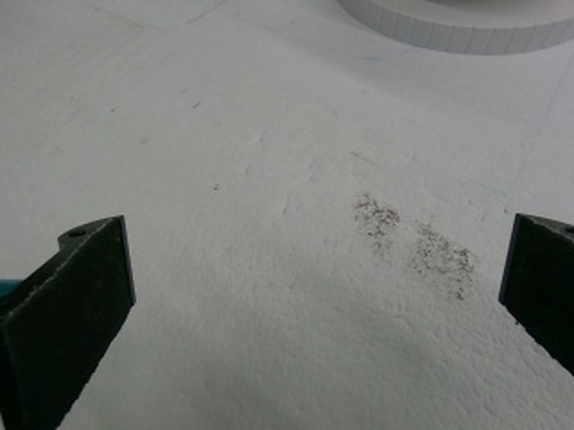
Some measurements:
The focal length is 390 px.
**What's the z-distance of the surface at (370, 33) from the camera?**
22.7 cm

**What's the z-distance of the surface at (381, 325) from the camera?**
13.1 cm

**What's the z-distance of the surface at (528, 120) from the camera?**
18.3 cm

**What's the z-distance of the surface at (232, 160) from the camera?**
17.5 cm

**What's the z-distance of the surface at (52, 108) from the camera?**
20.2 cm

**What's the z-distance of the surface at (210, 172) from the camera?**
17.2 cm

